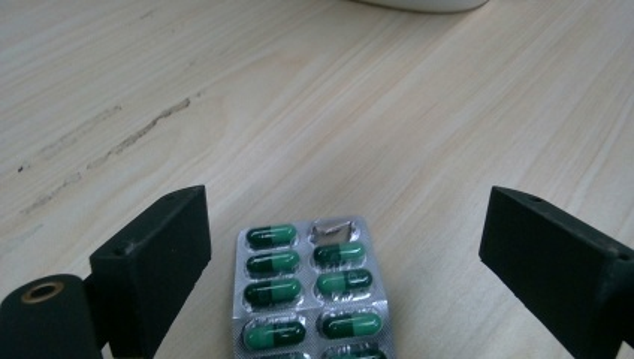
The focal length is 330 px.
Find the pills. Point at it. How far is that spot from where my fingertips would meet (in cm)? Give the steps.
Where the fingertips would meet: pixel (344, 201), depth ≈ 11.4 cm
Pills: pixel (307, 287), depth ≈ 12.6 cm
Forward = object depth - fingertip depth = 12.6 - 11.4 = 1.2 cm
Right of the fingertips ≈ -1.3 cm
Down from the fingertips ≈ 3.5 cm
Total distance = sqrt(forward^2 + right^2 + down^2) = sqrt(1.2^2 + (-1.3)^2 + 3.5^2) = 3.9 cm
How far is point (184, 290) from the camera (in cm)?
8.3
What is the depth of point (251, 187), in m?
0.156
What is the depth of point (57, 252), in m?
0.139
